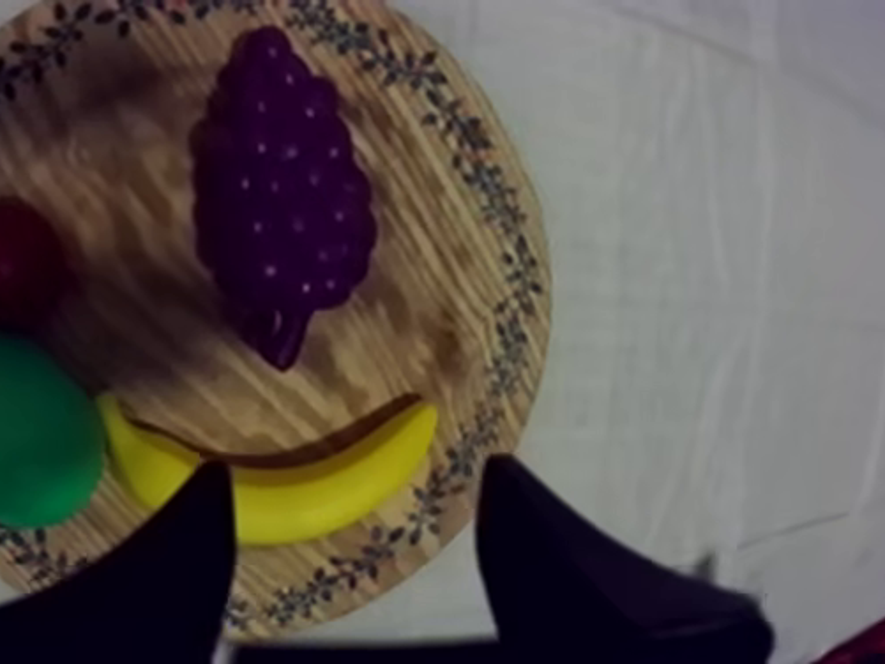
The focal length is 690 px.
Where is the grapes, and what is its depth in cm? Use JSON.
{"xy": [278, 186], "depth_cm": 25.4}
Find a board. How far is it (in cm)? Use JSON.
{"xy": [497, 338], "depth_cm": 33.4}
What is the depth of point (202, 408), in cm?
30.7
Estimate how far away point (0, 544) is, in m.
0.279
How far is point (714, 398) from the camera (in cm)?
40.1
